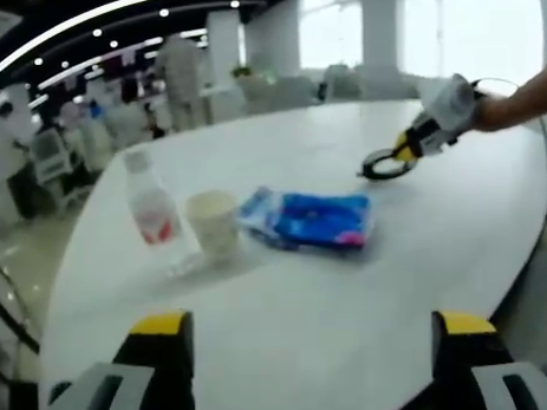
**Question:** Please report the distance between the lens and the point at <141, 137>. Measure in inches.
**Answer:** 92.6 inches

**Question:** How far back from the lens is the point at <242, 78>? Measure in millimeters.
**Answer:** 2537 millimeters

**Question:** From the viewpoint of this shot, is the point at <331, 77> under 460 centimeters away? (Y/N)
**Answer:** Y

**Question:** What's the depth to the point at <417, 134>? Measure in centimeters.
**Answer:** 35.3 centimeters

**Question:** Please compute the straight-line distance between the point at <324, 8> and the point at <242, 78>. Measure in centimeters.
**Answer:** 223.1 centimeters

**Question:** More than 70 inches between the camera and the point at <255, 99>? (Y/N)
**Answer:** Y

